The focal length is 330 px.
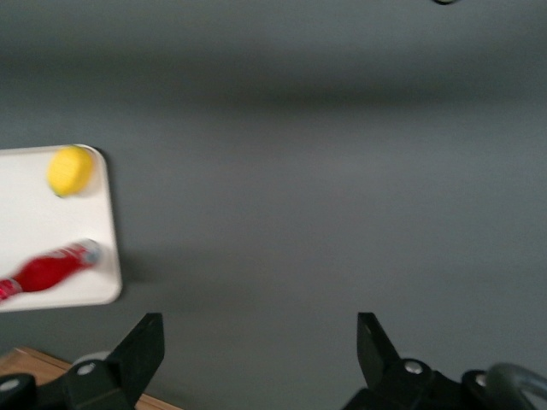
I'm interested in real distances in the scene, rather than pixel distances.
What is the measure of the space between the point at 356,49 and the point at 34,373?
750 millimetres

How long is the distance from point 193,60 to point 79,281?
41.6 centimetres

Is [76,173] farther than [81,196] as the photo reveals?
No

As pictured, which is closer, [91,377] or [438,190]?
[91,377]

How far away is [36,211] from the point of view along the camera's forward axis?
1.779ft

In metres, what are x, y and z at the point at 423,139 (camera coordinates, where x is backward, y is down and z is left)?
(-0.546, -0.110, -0.243)

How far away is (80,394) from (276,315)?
0.51 metres

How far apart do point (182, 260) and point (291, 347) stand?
0.24 m

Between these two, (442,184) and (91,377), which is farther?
(442,184)

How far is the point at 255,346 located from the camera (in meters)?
0.57

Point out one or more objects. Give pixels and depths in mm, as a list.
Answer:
- tray [38,223]: 544 mm

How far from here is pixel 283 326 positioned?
0.57m

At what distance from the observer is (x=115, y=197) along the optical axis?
54.4 cm

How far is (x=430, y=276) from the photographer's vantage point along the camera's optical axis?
0.57 metres

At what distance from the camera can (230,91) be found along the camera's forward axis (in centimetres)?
53.3

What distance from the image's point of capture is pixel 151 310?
0.56m

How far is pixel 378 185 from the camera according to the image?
0.55 meters

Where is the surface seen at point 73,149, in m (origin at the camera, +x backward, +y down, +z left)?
(-0.502, -0.086, 0.314)
